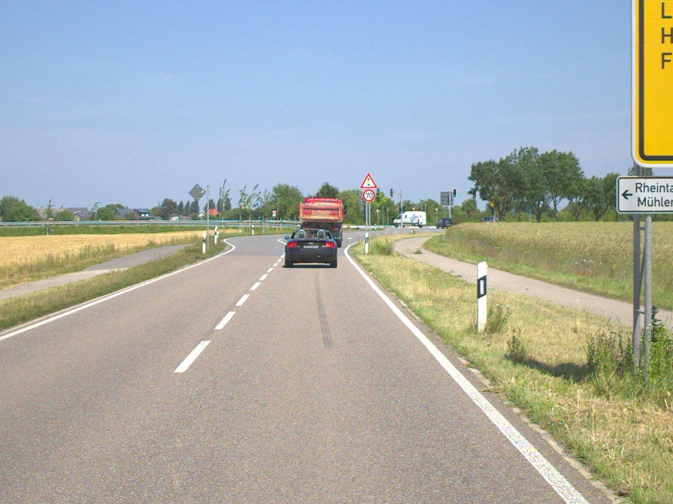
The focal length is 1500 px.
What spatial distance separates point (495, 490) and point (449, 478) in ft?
1.35

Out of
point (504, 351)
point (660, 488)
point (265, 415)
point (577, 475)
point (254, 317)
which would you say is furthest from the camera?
point (254, 317)

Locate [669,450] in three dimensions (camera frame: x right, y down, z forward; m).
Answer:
(2.17, 1.28, 9.78)

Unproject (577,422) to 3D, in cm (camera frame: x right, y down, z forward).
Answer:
(181, 127, 1123)

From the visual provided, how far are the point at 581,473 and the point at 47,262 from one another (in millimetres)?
53450

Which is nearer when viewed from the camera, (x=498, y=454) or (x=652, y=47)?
(x=498, y=454)

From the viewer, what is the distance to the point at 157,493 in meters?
8.50

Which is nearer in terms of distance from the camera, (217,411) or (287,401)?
(217,411)

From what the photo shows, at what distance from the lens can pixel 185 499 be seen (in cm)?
842

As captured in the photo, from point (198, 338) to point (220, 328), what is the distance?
1.75 metres

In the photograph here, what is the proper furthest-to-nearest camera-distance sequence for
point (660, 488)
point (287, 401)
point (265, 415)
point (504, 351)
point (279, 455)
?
point (504, 351), point (287, 401), point (265, 415), point (279, 455), point (660, 488)

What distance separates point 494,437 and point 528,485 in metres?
1.90

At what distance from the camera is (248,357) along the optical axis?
17022mm

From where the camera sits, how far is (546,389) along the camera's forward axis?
13.6m

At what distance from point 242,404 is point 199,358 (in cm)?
427

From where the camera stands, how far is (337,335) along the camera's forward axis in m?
20.1

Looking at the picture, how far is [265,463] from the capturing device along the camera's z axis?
31.3ft

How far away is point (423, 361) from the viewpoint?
16589 mm

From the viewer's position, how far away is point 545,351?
17444mm

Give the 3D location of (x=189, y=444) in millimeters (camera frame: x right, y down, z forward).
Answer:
(-1020, 1335, 10420)

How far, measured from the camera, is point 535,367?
1544 cm

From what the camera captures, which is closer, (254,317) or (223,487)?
(223,487)

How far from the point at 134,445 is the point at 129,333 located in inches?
420
